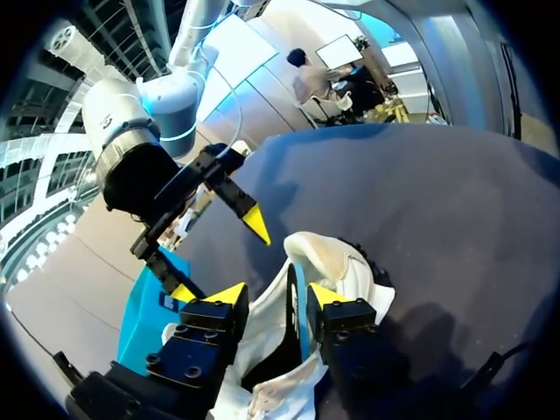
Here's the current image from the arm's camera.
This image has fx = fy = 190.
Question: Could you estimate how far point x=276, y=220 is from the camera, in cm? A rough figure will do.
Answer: about 40 centimeters

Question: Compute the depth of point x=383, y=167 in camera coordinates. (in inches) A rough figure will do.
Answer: about 11 inches

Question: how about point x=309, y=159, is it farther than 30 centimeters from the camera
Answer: yep

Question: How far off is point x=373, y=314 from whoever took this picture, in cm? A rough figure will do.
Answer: about 7 centimeters

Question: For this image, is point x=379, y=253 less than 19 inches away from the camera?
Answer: yep

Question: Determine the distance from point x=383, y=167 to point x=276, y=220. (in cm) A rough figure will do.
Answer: about 24 centimeters

